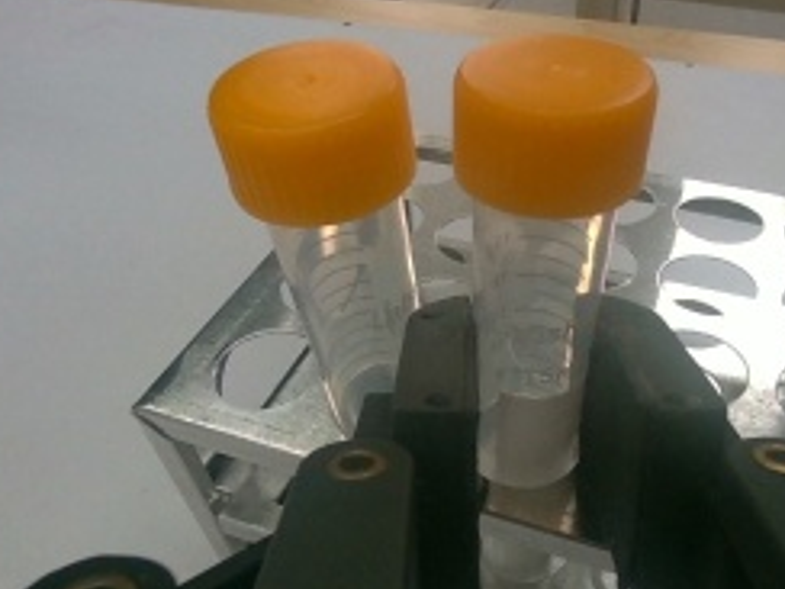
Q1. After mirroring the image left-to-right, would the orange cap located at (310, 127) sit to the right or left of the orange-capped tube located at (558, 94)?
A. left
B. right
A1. B.

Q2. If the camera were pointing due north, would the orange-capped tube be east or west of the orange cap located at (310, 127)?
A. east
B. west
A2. A.

